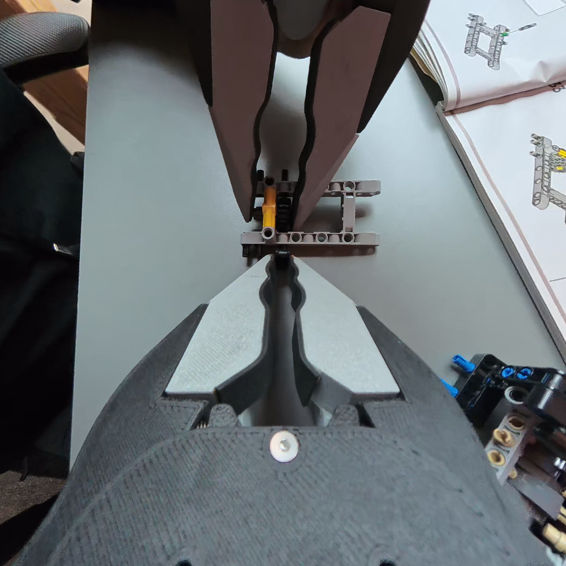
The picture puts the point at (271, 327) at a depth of 14.7 cm.
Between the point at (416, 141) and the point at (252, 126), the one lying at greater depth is the point at (416, 141).
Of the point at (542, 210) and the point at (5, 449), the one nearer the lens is the point at (542, 210).
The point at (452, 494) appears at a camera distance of 4.3 cm.
